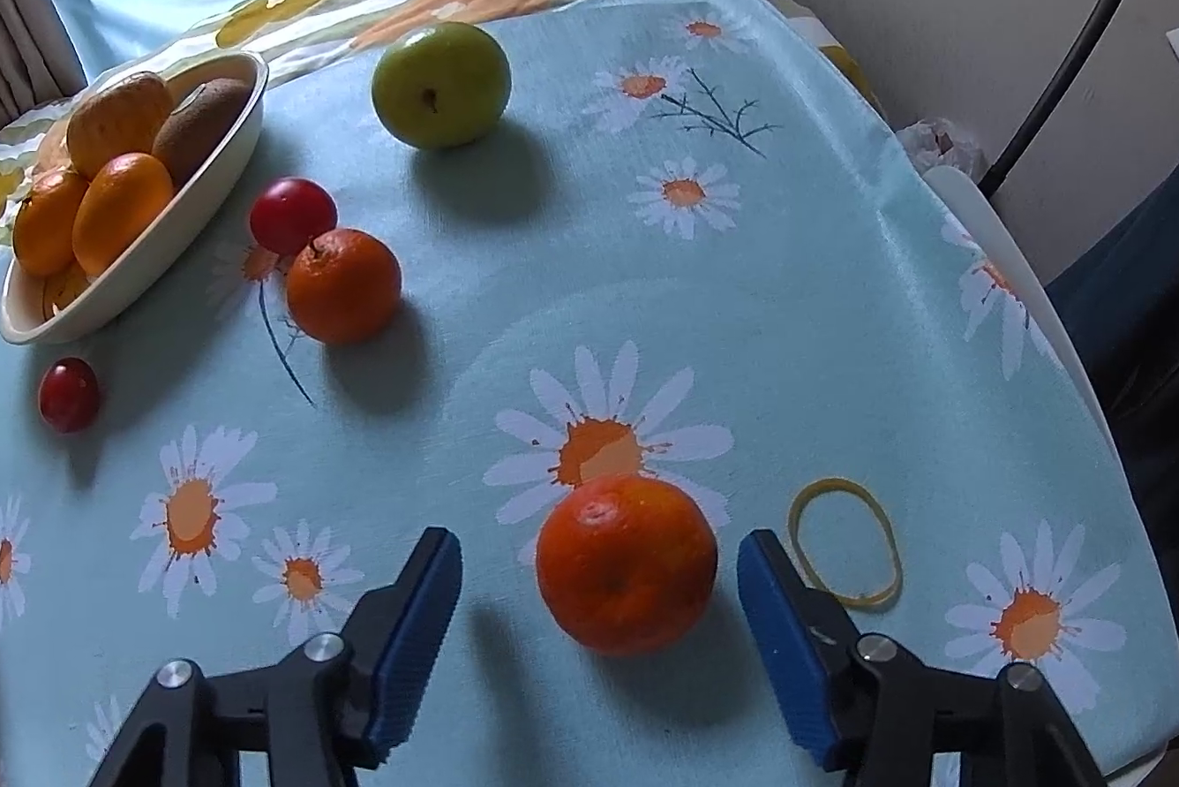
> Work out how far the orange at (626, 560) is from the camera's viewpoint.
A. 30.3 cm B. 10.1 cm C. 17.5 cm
B
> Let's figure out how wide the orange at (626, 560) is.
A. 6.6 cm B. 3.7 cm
B
